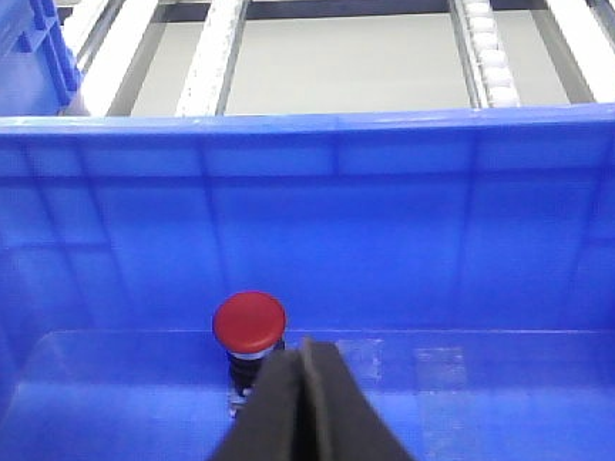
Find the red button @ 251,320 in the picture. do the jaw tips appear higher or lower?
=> lower
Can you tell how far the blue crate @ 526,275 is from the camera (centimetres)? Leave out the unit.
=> 40.8
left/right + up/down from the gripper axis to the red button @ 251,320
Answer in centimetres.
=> left: 2.4 / down: 11.3
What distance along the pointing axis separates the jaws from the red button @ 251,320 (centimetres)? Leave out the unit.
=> 22.6
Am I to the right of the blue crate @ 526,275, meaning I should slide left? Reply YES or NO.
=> NO
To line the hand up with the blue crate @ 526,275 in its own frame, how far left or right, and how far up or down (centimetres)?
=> right: 13.3 / down: 10.9
